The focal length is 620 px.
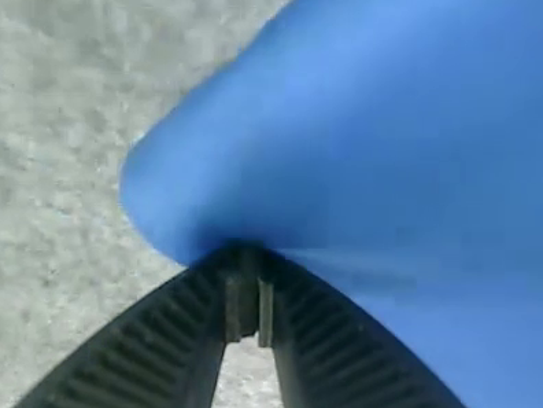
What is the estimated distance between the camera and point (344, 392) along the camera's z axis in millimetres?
92

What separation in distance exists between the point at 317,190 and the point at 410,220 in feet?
0.07

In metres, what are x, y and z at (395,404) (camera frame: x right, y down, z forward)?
(0.018, 0.028, 0.089)

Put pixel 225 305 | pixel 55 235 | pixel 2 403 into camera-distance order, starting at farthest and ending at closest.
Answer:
pixel 2 403, pixel 55 235, pixel 225 305

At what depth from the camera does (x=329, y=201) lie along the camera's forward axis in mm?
134

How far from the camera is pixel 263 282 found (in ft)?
0.40

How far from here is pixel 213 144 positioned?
12.5 centimetres

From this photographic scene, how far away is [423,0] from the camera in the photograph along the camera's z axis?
4.18 inches

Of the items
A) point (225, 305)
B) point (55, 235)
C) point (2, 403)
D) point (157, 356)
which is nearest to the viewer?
point (157, 356)

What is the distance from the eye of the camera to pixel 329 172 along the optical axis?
130 millimetres

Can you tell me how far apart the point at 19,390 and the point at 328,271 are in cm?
9.5

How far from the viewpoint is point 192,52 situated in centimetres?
11.2

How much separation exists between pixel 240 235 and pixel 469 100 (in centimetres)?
5.7

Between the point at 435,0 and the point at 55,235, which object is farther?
the point at 55,235

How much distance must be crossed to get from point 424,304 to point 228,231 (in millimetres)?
52

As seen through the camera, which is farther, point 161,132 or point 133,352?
point 161,132

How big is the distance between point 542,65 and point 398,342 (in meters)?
0.06

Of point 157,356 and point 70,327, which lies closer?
point 157,356

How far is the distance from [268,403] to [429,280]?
60mm

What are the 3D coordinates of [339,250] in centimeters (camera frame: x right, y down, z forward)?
(1.6, 1.1, 14.3)

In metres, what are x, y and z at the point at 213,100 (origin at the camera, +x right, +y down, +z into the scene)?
(-0.011, -0.020, 0.119)

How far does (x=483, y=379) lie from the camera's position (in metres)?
0.17

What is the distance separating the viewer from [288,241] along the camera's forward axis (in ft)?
0.46
